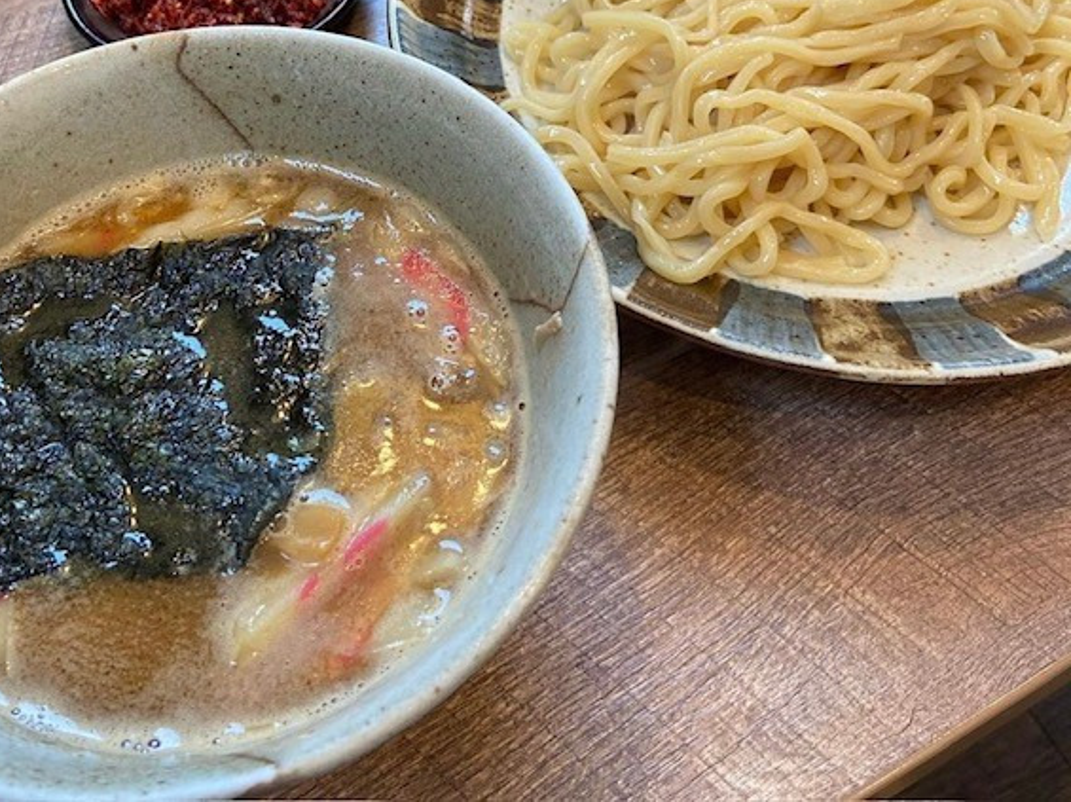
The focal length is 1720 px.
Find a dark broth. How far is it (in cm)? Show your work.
Pixel: (330, 528)
Opposite edges: (6, 698), (490, 277)
Apparent span = √((490 − 6)² + (698 − 277)²) = 641 px
True span ≈ 12.4 cm
Depth = focal length × true span ÷ apparent span = 1720 × 12.4 ÷ 641 = 33.3 cm
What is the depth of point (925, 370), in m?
0.380
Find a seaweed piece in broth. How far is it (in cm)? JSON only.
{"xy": [137, 408], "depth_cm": 34.4}
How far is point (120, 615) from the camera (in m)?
0.324
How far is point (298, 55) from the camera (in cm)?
36.5
